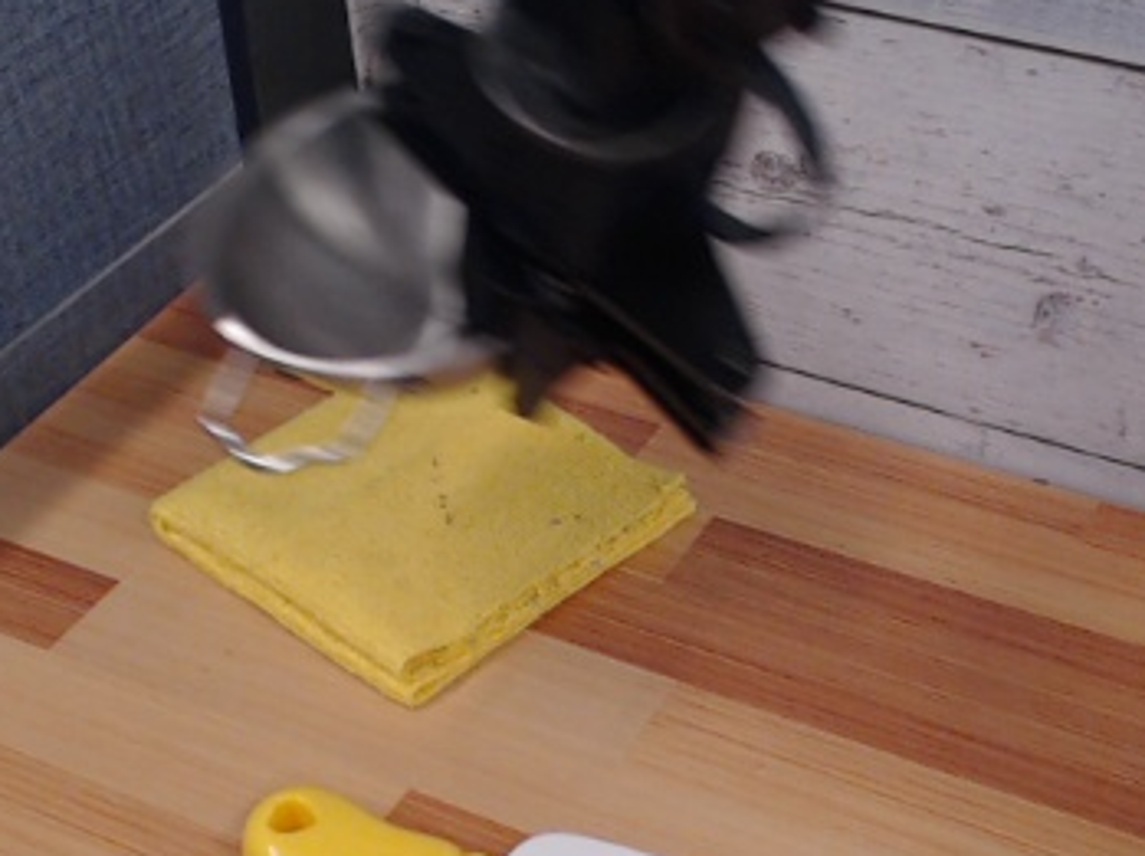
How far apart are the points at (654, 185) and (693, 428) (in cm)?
5.0
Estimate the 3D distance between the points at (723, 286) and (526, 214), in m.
0.040
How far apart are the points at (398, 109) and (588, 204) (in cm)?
6.8
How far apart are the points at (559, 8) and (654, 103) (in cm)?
2.6
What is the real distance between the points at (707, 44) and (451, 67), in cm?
8.8
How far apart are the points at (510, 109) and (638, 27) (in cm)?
3.1
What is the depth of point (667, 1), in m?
0.302
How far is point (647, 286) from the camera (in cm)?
38.4
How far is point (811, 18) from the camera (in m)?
0.339
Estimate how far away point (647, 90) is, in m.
0.342
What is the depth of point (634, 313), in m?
0.382
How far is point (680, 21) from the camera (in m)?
0.310
